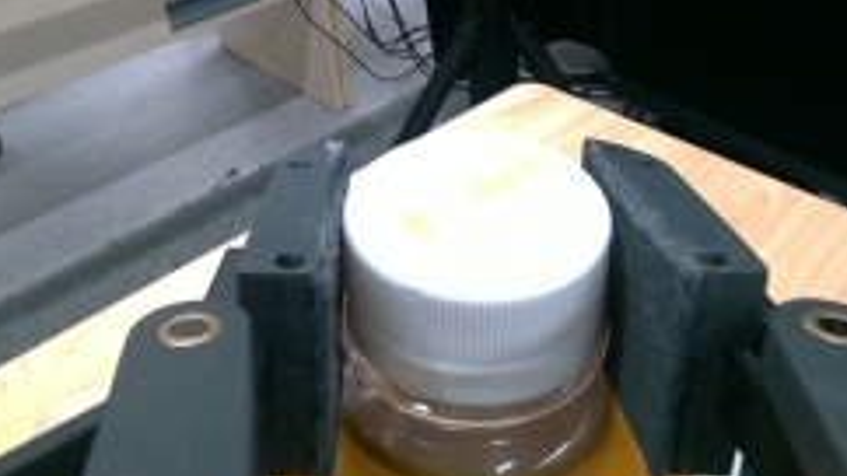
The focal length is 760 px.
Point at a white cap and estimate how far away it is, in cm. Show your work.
Location: (474, 211)
Edge pixels: (344, 269), (603, 269)
Span in the image = 603 − 344 = 259 px
True span ≈ 2.7 cm
Distance from the camera = focal length × true span ÷ span in the image = 760 × 2.7 ÷ 259 = 7.9 cm
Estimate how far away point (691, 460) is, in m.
0.076
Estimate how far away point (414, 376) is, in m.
0.078
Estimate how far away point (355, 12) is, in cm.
183.4
